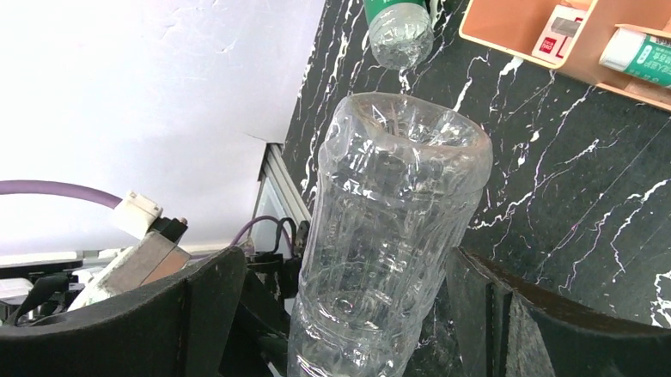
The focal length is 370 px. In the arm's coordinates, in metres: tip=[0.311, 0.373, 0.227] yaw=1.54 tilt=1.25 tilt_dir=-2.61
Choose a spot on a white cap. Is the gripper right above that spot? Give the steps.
White cap: pixel (625, 42)
Going straight down, the gripper lands at: (595, 241)
Error right in the image ~ 0.052 m
Error up in the image ~ 0.104 m
Image right, in the arm's axes = (cos(yaw), sin(yaw)) = (cos(1.54), sin(1.54)) = (0.031, 1.000)
Image up, in the arm's axes = (-sin(yaw), cos(yaw)) = (-1.000, 0.031)
Move = error right * image right + error up * image up = 0.052 * (0.031, 1.000) + 0.104 * (-1.000, 0.031) = (-0.102, 0.055) m
New position = tip + move = (0.311, 0.373) + (-0.102, 0.055) = (0.209, 0.428) m
Length of the move = sqrt((-0.102)**2 + 0.055**2) = 0.116 m
Lined up (within 0.02 m)? 0.116 >= 0.02, so no
